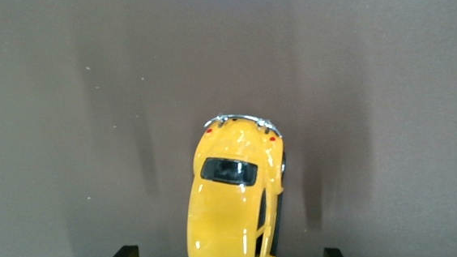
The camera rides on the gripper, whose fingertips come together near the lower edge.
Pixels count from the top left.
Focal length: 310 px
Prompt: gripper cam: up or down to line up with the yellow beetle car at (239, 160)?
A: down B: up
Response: B

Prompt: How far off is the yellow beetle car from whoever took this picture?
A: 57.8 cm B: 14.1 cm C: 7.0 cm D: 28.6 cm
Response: B

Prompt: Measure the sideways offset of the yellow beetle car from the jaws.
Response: 0.4 cm to the right

